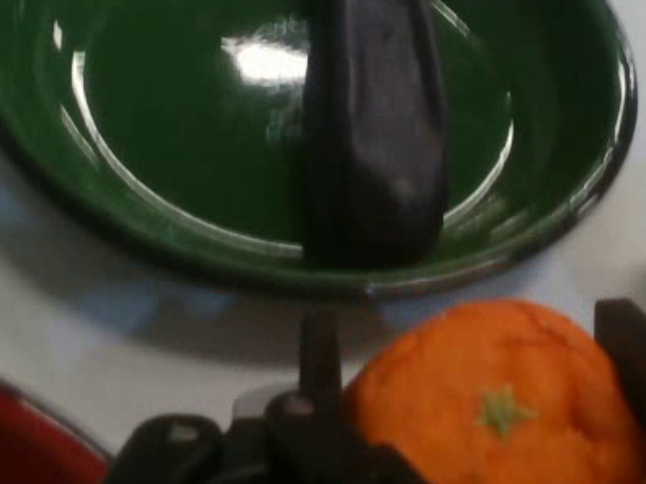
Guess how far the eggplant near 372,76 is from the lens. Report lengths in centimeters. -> Roughly 30.8 cm from the viewpoint.
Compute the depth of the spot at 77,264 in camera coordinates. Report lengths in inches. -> It's 11.7 in away.
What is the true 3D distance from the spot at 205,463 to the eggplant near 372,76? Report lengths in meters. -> Roughly 0.200 m.
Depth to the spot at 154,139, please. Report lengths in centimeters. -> Maybe 32.6 cm.
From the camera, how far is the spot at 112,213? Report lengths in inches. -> About 10.9 in from the camera.
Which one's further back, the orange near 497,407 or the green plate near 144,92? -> The green plate, by depth.
